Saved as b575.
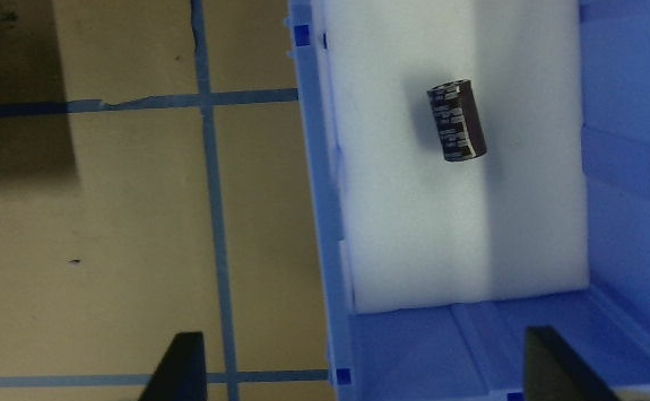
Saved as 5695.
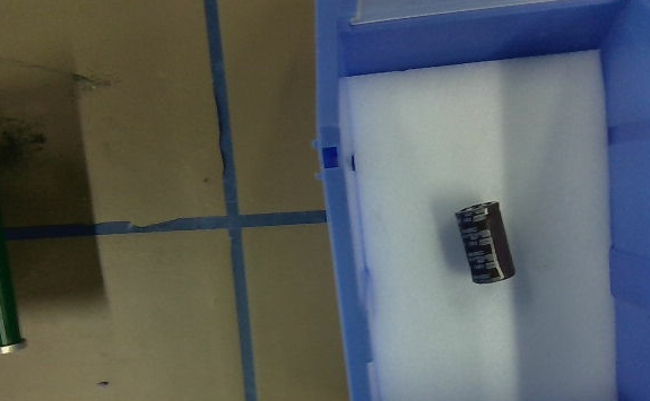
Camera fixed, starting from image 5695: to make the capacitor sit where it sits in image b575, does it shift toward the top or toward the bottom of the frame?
Toward the top.
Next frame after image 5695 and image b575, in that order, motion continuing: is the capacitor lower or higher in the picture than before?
Higher.
